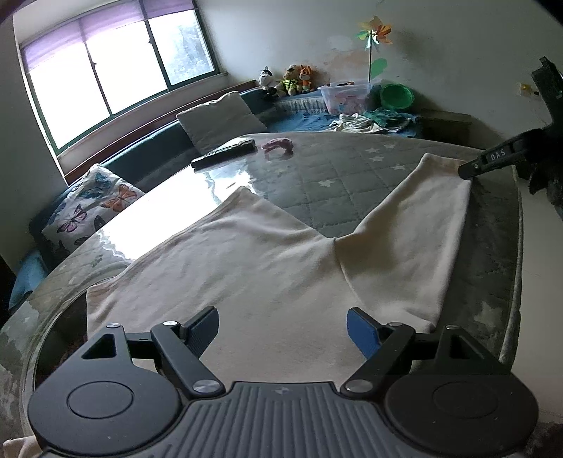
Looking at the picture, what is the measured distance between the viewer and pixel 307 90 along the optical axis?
199.6 centimetres

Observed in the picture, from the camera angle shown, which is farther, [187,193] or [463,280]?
[187,193]

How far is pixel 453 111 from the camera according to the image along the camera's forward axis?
4.420 ft

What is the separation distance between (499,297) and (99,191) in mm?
1763

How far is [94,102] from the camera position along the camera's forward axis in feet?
5.794

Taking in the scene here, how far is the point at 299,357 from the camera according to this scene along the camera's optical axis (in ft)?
0.550

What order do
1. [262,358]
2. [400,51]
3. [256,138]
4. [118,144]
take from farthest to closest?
[118,144] → [400,51] → [256,138] → [262,358]

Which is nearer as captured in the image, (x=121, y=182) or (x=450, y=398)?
(x=450, y=398)

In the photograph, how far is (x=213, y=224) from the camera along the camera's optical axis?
334 millimetres

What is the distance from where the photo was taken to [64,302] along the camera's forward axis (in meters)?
0.317

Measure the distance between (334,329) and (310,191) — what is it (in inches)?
8.49

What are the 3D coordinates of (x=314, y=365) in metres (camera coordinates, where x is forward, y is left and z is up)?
(0.160, -0.020, -0.077)

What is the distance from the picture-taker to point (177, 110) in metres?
2.147

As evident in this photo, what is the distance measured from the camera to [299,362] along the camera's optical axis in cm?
16.4

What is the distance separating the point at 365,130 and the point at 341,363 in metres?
1.507

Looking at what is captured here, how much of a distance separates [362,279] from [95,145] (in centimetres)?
263.0

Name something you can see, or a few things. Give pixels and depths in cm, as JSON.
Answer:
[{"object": "cream trousers", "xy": [267, 267], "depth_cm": 24.4}]

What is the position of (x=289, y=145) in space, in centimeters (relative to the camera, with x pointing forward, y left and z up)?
(51.5, -1.2, 21.1)
